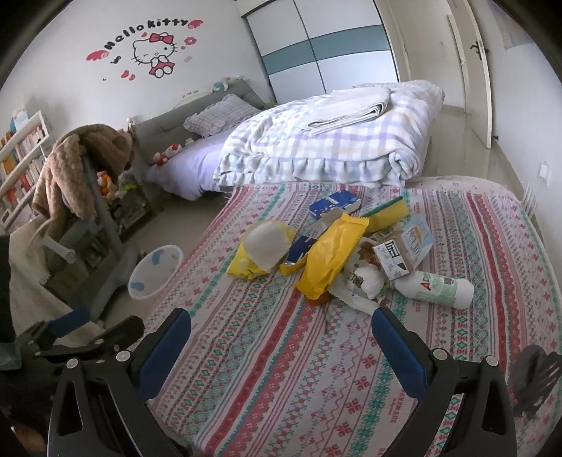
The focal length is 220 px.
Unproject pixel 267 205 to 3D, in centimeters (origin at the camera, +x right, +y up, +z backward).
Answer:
(-3.8, 10.2, -52.8)

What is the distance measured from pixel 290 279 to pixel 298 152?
320 millimetres

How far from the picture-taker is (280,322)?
286 millimetres

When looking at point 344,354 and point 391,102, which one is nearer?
point 344,354

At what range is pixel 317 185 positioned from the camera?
51.2cm

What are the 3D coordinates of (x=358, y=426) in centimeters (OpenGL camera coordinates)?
(7.8, -18.5, -15.7)

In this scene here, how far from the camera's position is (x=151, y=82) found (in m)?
1.367

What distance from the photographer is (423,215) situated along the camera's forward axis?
1.137ft

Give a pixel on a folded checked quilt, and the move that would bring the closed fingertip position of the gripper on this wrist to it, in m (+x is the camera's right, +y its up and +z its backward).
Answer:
(326, 143), offset (0.096, 0.266, -0.308)

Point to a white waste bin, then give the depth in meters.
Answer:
(154, 270), 0.561 meters

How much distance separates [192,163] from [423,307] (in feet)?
3.822

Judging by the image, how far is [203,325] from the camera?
313 millimetres

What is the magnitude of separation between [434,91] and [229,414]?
5.848ft

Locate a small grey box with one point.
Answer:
(392,258)

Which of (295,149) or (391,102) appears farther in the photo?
(295,149)

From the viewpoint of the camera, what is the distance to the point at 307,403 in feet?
0.634

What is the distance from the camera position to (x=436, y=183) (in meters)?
0.399

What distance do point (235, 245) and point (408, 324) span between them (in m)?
0.350

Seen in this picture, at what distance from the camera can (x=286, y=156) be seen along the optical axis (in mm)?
513

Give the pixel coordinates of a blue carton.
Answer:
(335, 204)

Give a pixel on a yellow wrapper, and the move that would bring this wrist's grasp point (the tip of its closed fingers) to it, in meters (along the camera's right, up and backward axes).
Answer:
[332,255], offset (0.060, 0.026, -0.135)

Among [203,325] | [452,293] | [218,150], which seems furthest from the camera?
[218,150]
